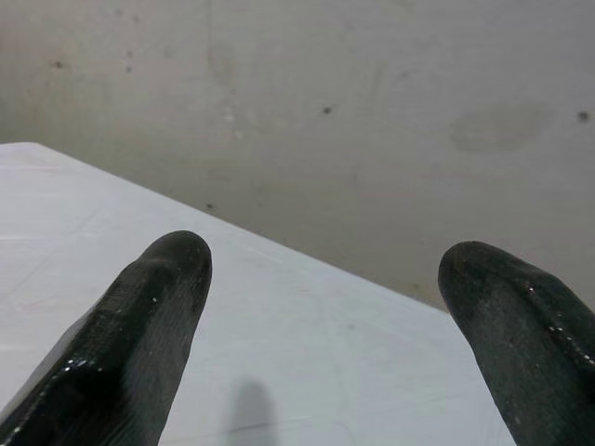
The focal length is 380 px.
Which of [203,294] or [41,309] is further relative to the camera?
[41,309]

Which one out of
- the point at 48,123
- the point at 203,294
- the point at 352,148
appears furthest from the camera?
the point at 48,123

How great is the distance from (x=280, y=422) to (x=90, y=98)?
34.29 inches

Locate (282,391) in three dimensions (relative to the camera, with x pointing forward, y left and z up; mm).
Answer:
(206, 10, -92)

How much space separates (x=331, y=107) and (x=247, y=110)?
136 mm

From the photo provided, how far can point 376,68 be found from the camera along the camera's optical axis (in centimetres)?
42.7

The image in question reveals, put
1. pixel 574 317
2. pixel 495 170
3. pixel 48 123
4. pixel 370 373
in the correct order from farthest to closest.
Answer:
1. pixel 48 123
2. pixel 495 170
3. pixel 370 373
4. pixel 574 317

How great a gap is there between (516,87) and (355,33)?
7.12 inches

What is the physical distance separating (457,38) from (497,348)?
15.06 inches

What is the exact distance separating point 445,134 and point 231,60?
31.3 cm

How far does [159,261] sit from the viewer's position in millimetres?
77

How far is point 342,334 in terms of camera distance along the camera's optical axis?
10.24 inches

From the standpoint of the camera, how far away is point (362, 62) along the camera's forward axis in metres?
0.43

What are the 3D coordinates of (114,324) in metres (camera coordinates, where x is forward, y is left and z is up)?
(0.061, 0.030, -0.016)

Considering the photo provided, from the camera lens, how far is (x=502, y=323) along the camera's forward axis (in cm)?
7.7

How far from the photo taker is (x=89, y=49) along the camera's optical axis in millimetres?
810

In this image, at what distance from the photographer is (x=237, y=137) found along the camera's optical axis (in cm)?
56.9

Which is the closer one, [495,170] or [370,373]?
[370,373]

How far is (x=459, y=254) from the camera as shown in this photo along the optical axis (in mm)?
93

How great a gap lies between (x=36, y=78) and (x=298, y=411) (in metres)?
1.00

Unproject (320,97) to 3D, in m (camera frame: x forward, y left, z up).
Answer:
(0.473, -0.024, 0.156)

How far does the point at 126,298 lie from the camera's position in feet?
0.21
